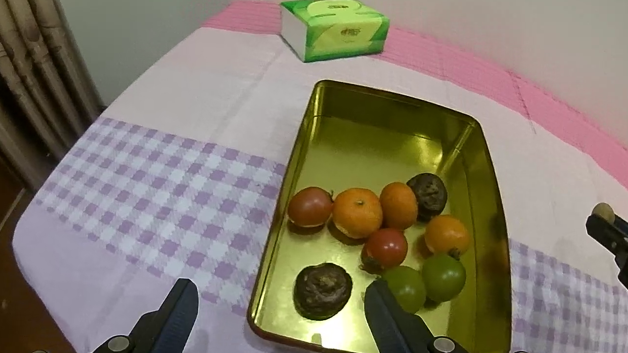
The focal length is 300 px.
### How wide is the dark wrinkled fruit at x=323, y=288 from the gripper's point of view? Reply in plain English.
Edge to edge, the dark wrinkled fruit at x=323, y=288 spans 0.037 metres.

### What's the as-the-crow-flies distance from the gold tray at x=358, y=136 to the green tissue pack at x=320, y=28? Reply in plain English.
The 3D distance between the gold tray at x=358, y=136 and the green tissue pack at x=320, y=28 comes to 0.160 metres.

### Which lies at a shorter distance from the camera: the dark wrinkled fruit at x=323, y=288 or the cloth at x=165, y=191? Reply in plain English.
The dark wrinkled fruit at x=323, y=288 and the cloth at x=165, y=191 differ in depth, and the closer of them is the dark wrinkled fruit.

